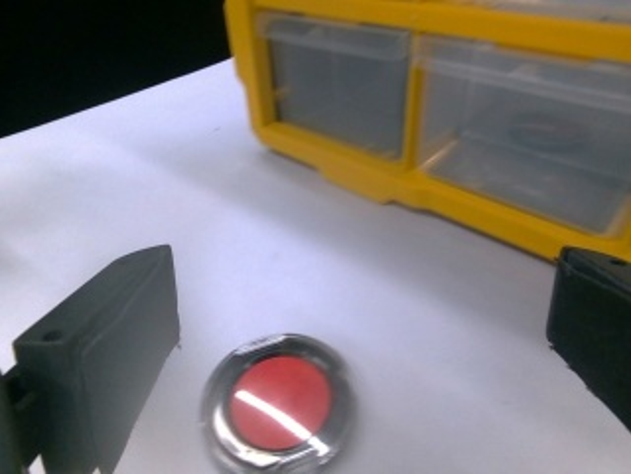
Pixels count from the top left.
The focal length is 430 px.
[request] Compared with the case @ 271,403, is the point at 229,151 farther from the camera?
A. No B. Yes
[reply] B
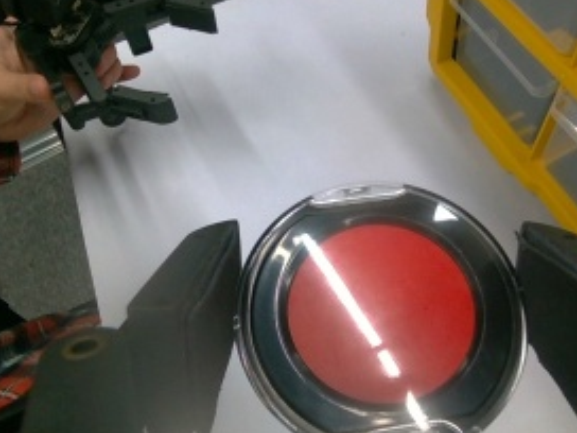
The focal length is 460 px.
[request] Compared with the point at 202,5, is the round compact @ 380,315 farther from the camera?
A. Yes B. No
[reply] B
